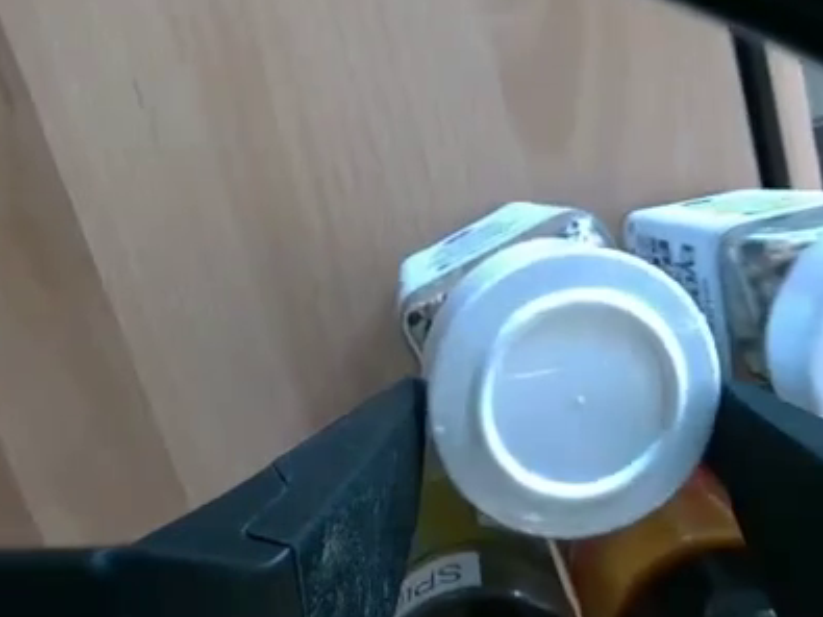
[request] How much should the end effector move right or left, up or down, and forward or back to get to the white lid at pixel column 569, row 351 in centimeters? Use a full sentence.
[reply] To touch the white lid at pixel column 569, row 351, the robot must shift its gripper 0.2cm left, 1.3cm up and 0.6cm back.
